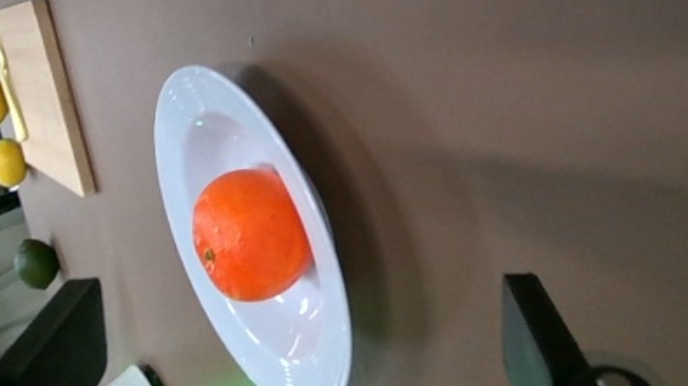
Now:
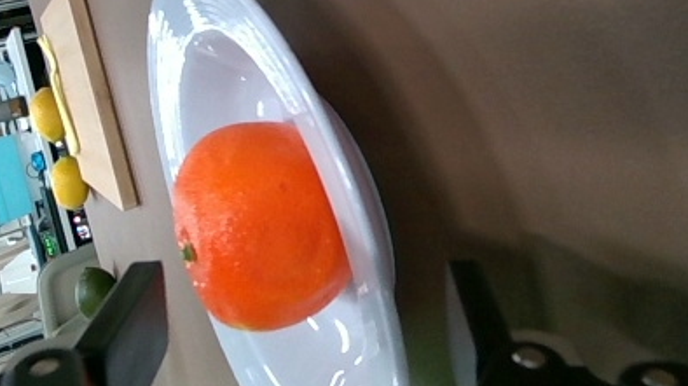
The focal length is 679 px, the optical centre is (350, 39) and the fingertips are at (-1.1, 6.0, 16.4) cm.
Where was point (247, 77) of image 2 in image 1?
[238, 137]
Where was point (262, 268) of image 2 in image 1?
[260, 265]
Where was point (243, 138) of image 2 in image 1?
[245, 184]
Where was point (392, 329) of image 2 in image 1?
[345, 302]
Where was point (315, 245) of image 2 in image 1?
[290, 250]
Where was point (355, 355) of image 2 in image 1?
[311, 314]
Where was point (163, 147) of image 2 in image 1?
[160, 170]
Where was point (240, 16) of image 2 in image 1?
[241, 108]
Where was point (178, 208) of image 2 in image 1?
[201, 226]
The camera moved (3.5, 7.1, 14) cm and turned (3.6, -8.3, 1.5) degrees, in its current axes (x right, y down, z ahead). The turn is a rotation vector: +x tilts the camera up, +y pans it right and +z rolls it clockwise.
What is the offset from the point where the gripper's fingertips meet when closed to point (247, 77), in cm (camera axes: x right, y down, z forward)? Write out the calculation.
Same point in image 1: (238, 137)
Lens distortion: small
Corrected for the turn = (238, 137) rotated by (-3.6, 8.3, -1.5) degrees = (340, 181)
Parallax in y = 181 - 77 = 104 px
Pixels from centre = 181 - 39 = 142 px
Depth = (focal length * move down - pixels from centre * move ahead) / parallax = (679 * 7.1 - 142 * 14) / 104 = (4820.9 - 1988) / 104 = 2832.9 / 104 = 27.2 cm
Right of the camera = (x - centre x) * depth / focal length = (247 - 350) * 27.2 / 679 = -4.1 cm
Down from the camera = (y - centre y) * depth / focal length = (77 - 39) * 27.2 / 679 = 1.5 cm
Offset = (right, down, depth) - fingertips = (-4.1, 1.5, 27.2) - (-1.1, 6.0, 16.4) = (-3.0, -4.5, 10.8) cm
Would the fingertips close on that exact spot? no
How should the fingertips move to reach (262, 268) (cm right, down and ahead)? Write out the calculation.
Same point in image 1: (260, 265)
Lens distortion: small
Corrected for the turn = (260, 265) rotated by (-3.6, 8.3, -1.5) degrees = (365, 312)
Parallax in x = 365 - 262 = 103 px
Pixels from centre = 365 - 350 = 15 px
Depth = (focal length * move right - pixels from centre * move ahead) / parallax = (679 * 3.5 - 15 * 14) / 103 = (2376.5 - 210) / 103 = 2166.5 / 103 = 21.0 cm
Right of the camera = (x - centre x) * depth / focal length = (262 - 350) * 21.0 / 679 = -2.7 cm
Down from the camera = (y - centre y) * depth / focal length = (268 - 39) * 21.0 / 679 = 7.1 cm
Offset = (right, down, depth) - fingertips = (-2.7, 7.1, 21.0) - (-1.1, 6.0, 16.4) = (-1.6, 1.1, 4.6) cm
Would the fingertips close on that exact spot? no
